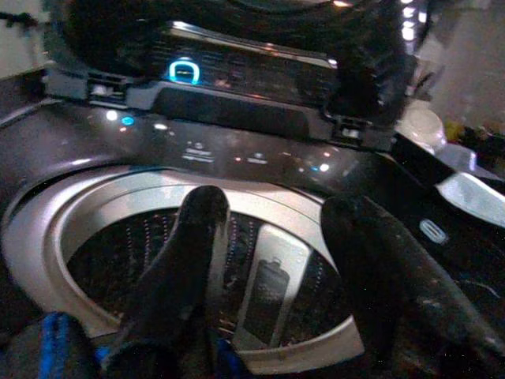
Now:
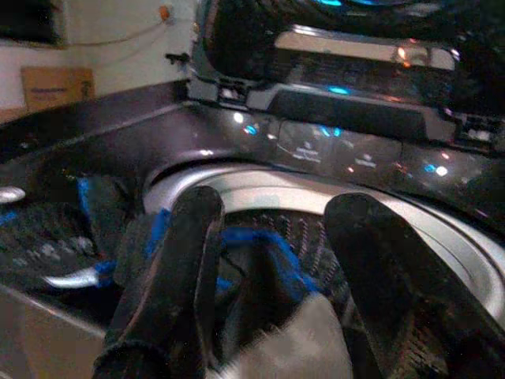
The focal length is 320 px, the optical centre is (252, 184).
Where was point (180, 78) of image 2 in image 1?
[32, 69]
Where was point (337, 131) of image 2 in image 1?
[227, 130]
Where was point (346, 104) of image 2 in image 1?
[235, 104]
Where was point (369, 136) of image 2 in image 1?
[258, 134]
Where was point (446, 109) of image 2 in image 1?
[325, 111]
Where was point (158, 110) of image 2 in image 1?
[7, 116]
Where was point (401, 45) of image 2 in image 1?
[284, 46]
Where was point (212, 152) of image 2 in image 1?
[90, 160]
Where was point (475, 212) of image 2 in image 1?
hidden
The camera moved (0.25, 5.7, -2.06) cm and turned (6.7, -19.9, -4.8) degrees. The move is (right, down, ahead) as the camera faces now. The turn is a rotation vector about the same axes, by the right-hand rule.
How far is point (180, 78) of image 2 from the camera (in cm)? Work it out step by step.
Match in image 1: (32, 69)
Lens distortion: small
Corrected for the turn = (32, 69) rotated by (-6.7, 19.9, 4.8) degrees = (180, 112)
Parallax in y = 112 - 78 = 34 px
Pixels from centre = 112 - 184 = -72 px
Depth = (focal length · move down - pixels from centre · move ahead) / parallax = (320 · 5.7 - (-72) · (-2.06)) / 34 = (1824 - 148.32) / 34 = 1675.68 / 34 = 49.3 cm
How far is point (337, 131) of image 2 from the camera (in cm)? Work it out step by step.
Match in image 1: (227, 130)
Lens distortion: small
Corrected for the turn = (227, 130) rotated by (-6.7, 19.9, 4.8) degrees = (343, 170)
Parallax in y = 170 - 131 = 39 px
Pixels from centre = 170 - 184 = -14 px
Depth = (focal length · move down - pixels from centre · move ahead) / parallax = (320 · 5.7 - (-14) · (-2.06)) / 39 = (1824 - 28.84) / 39 = 1795.16 / 39 = 46.0 cm
